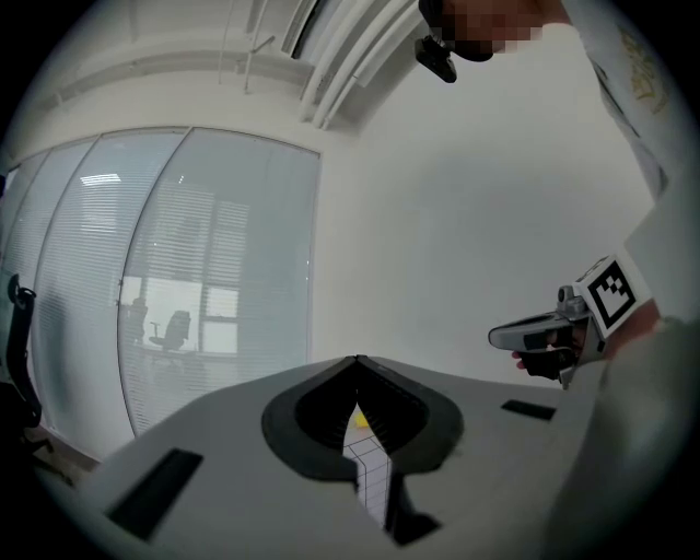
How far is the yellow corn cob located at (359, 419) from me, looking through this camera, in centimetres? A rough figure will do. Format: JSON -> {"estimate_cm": 46}
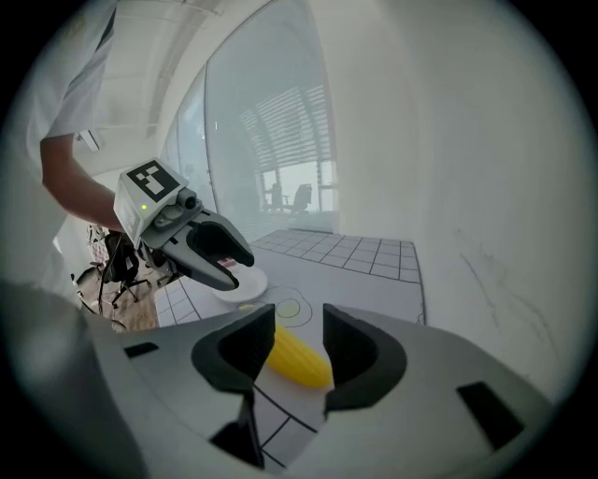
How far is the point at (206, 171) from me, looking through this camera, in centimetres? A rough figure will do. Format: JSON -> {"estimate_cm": 106}
